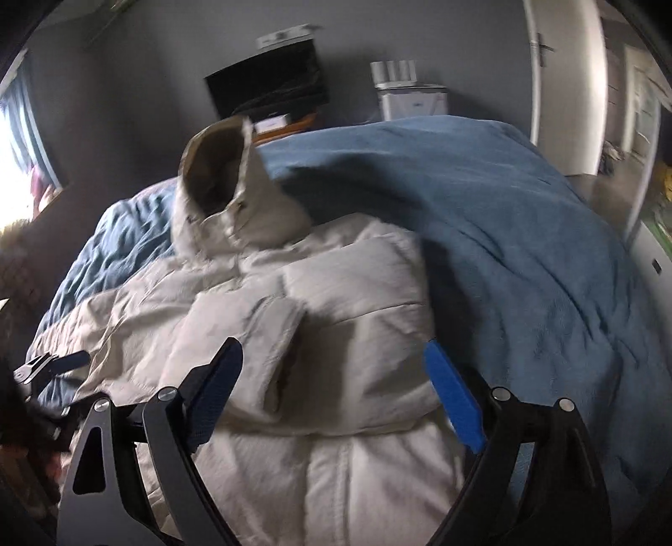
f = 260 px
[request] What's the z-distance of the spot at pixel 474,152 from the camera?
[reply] ~18.1 inches
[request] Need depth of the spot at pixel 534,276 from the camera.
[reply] ~10.0 inches
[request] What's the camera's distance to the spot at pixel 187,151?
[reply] ~15.7 inches
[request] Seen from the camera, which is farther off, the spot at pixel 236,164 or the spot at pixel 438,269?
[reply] the spot at pixel 236,164
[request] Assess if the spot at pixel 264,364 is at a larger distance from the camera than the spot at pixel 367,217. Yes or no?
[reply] no
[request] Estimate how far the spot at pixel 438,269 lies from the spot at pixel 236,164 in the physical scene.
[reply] ~16.5 inches
